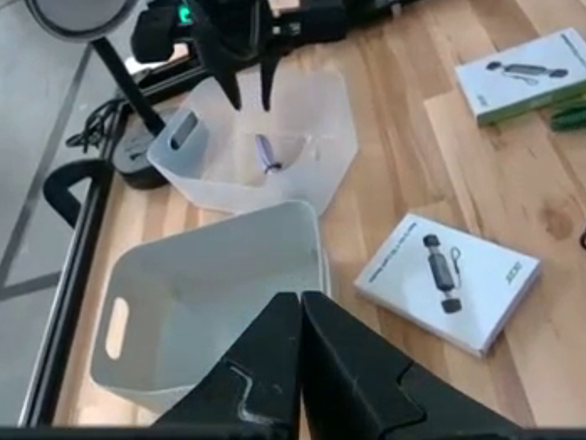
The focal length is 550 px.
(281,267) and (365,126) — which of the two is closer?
(281,267)

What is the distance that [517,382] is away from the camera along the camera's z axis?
37.4cm

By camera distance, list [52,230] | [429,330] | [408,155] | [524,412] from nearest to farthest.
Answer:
[524,412]
[429,330]
[408,155]
[52,230]

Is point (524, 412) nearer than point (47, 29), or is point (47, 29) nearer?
point (524, 412)

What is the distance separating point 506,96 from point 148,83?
529mm

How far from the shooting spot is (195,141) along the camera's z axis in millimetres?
644

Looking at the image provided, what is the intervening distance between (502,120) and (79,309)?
47.8 centimetres

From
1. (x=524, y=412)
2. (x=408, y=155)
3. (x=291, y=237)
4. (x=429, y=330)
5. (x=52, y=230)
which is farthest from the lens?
(x=52, y=230)

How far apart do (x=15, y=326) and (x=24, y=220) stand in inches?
24.63

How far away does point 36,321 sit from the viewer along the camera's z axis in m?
1.970

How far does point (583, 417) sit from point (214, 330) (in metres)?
0.293

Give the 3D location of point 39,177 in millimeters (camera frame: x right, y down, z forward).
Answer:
(-1268, -215, 2639)

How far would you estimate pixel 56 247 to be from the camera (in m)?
2.220

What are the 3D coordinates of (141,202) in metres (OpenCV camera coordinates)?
(-0.188, -0.022, 0.665)

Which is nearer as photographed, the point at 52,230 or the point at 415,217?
the point at 415,217

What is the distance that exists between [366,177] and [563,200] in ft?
0.581

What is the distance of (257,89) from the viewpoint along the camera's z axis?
633mm

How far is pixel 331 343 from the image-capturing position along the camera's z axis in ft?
0.268

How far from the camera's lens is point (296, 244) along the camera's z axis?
0.478 metres

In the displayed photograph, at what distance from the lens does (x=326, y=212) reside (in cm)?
54.0

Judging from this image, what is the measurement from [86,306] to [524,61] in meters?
0.518

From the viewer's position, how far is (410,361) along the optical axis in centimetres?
7.6

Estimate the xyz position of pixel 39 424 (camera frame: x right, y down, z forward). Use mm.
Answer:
(-236, 190, 488)
